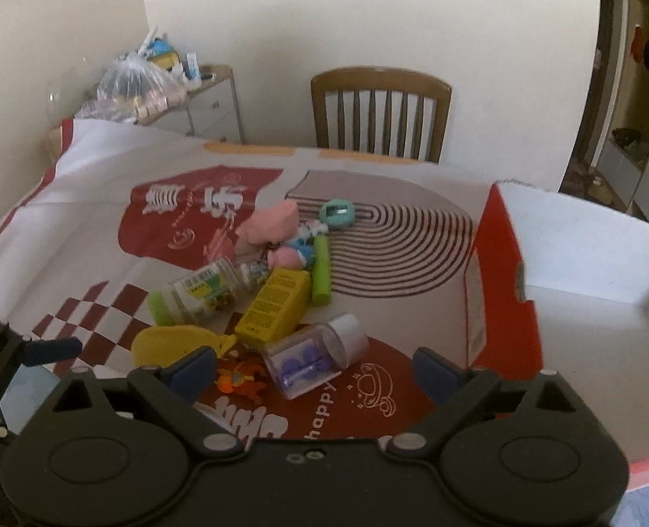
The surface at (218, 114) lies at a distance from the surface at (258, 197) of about seventy-nine centimetres.
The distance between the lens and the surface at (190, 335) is twenty-two centimetres.
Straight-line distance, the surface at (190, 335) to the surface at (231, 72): one hundred ten centimetres.
